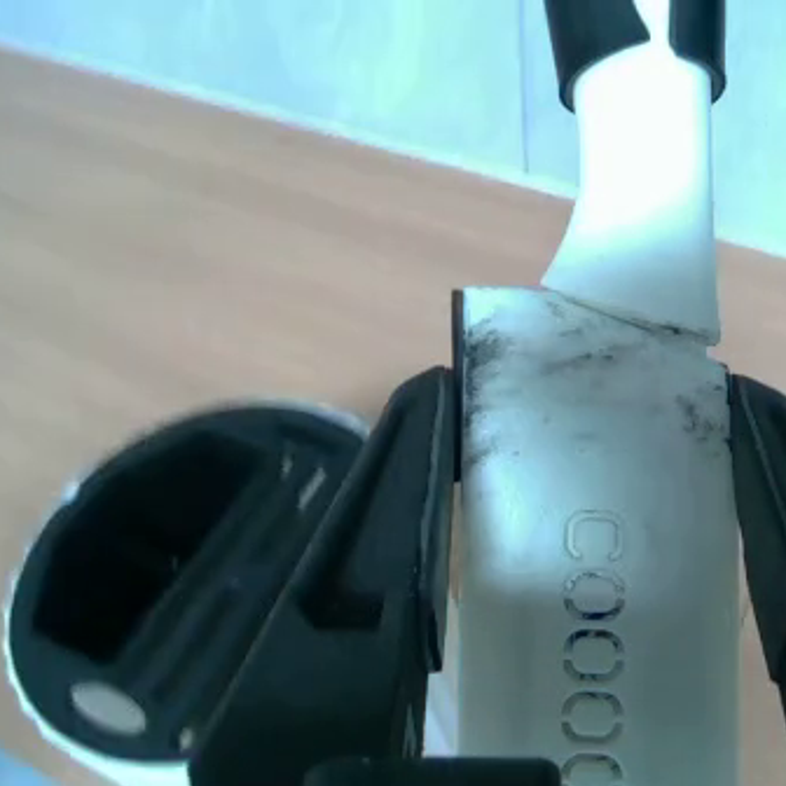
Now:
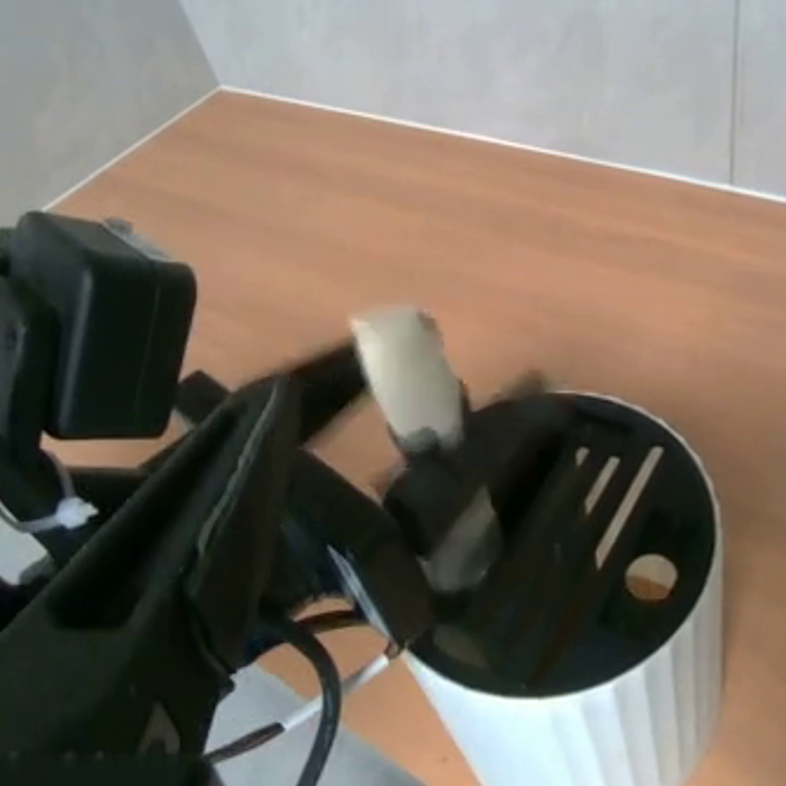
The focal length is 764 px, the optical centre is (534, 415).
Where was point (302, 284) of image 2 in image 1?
[50, 267]
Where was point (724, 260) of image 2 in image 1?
[514, 257]
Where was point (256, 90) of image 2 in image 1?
[11, 39]
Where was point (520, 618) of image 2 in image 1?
[180, 680]
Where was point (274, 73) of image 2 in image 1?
[32, 22]
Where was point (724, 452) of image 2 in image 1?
hidden
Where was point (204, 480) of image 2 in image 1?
on the gripper
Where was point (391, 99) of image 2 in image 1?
[168, 63]
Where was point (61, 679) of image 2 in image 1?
on the gripper
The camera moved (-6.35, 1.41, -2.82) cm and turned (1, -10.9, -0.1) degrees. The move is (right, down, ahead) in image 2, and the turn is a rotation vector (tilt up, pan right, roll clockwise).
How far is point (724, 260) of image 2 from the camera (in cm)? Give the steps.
Same point in image 1: (514, 257)
Lens distortion: small
Corrected for the turn = (514, 257) rotated by (-1, 10.9, 0.1) degrees = (661, 269)
Disparity in x = 661 - 724 = -63 px
Pixels from centre = 661 - 534 = 127 px
Depth = (focal length × move right - pixels from centre × move ahead) / disparity = (764 × (-6.35) - 127 × (-2.82)) / (-63) = (-4851.4 - (-358.14)) / (-63) = -4493.26 / (-63) = 71.3 cm
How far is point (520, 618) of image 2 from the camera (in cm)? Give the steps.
Same point in image 1: (180, 680)
Lens distortion: small
Corrected for the turn = (180, 680) rotated by (-1, 10.9, 0.1) degrees = (342, 677)
Disparity in x = 342 - 520 = -178 px
Pixels from centre = 342 - 534 = -192 px
Depth = (focal length × move right - pixels from centre × move ahead) / disparity = (764 × (-6.35) - (-192) × (-2.82)) / (-178) = (-4851.4 - 541.44) / (-178) = -5392.84 / (-178) = 30.3 cm
